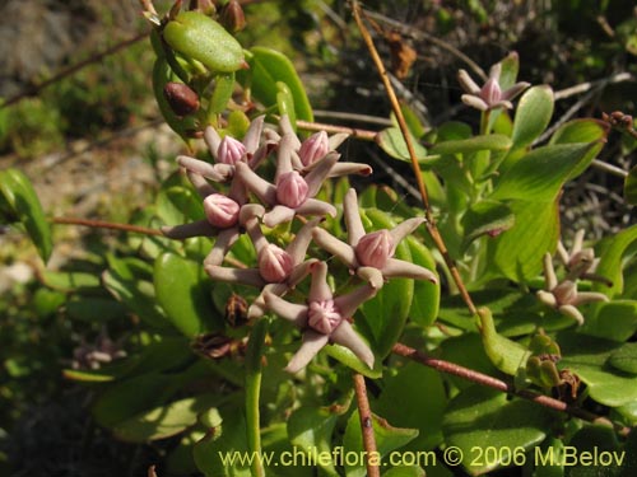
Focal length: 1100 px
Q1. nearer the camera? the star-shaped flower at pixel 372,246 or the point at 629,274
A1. star-shaped flower at pixel 372,246

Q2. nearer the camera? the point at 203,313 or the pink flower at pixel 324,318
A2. pink flower at pixel 324,318

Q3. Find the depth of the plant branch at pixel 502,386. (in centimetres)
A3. 12.7

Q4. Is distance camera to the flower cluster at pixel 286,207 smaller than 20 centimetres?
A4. Yes.

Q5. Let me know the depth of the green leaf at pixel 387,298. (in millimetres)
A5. 123

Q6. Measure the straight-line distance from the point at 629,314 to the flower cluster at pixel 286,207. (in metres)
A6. 0.046

